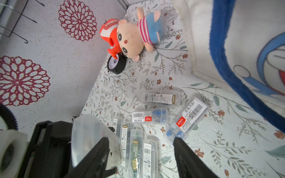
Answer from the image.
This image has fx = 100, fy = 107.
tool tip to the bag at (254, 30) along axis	4.5 centimetres.
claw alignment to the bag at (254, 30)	Right: 10.7 centimetres and up: 9.0 centimetres.
